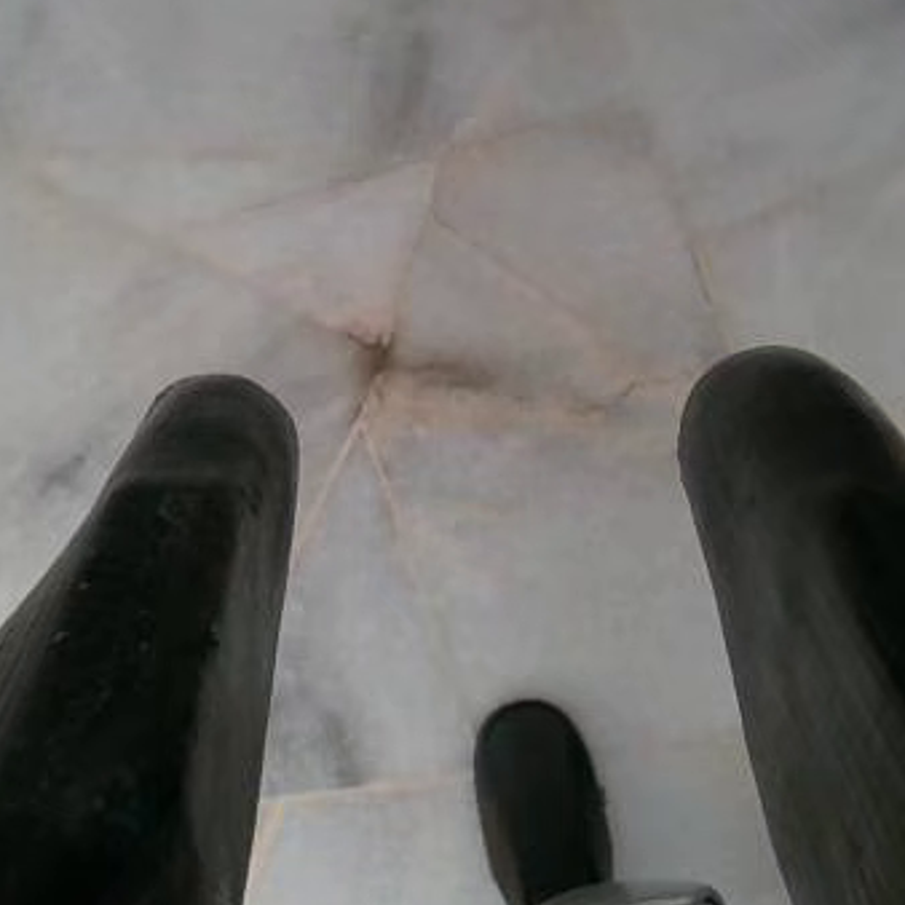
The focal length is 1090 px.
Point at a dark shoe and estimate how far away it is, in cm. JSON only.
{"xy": [539, 796], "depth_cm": 60.2}
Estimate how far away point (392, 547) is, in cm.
66.8
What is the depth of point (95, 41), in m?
0.765
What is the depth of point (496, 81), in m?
0.745
